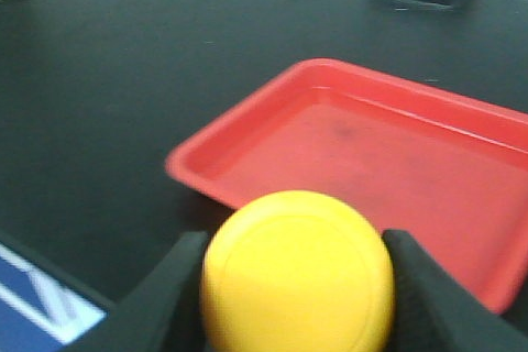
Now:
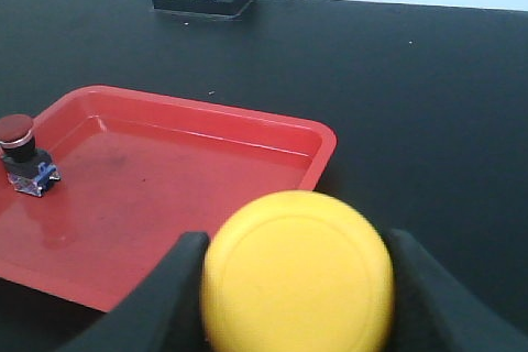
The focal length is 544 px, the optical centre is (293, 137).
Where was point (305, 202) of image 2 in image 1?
moved
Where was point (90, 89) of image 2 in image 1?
[320, 61]
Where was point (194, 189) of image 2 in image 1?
[422, 173]
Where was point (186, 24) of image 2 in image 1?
[400, 10]
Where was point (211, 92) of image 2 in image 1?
[435, 80]
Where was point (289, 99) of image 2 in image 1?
[518, 99]
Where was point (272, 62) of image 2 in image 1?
[495, 58]
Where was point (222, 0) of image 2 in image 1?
out of view
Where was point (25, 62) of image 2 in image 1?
[250, 28]
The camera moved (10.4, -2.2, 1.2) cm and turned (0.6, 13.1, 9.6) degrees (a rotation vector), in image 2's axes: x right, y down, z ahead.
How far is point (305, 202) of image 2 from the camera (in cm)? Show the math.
In image 1: it moved, so can't triangulate
Depth ≈ 11.3 cm
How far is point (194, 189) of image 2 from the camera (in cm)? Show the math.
In image 1: (422, 173)
Lens distortion: small
Without the rotation = (422, 173) rotated by (-0.6, -13.1, -9.6) degrees = (300, 166)
Disparity in x = 300 - 194 = 106 px
Pixels from centre = 300 - 293 = 7 px
Depth = (focal length · move right - pixels from centre · move ahead) / disparity = (544 · 10.4 - 7 · 1.2) / 106 = (5657.6 - 8.4) / 106 = 5649.2 / 106 = 53.3 cm
